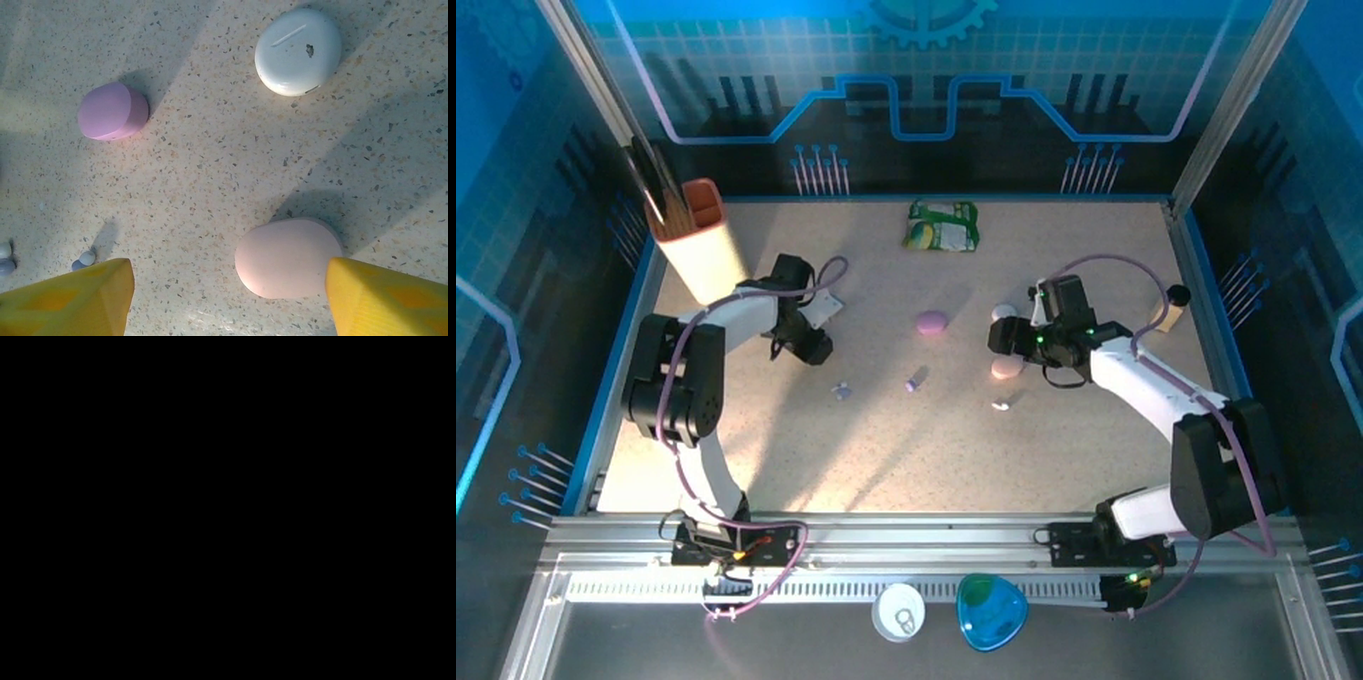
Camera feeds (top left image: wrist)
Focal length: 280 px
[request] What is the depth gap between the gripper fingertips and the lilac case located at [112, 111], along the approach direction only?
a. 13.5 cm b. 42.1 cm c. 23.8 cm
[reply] a
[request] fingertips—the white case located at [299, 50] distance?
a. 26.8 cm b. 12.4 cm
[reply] b
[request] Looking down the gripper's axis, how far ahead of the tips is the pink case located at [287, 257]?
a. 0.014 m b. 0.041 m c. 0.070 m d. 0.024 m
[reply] b
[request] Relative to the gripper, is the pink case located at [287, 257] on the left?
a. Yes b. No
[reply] b
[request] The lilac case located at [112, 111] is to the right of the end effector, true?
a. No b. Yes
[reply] a
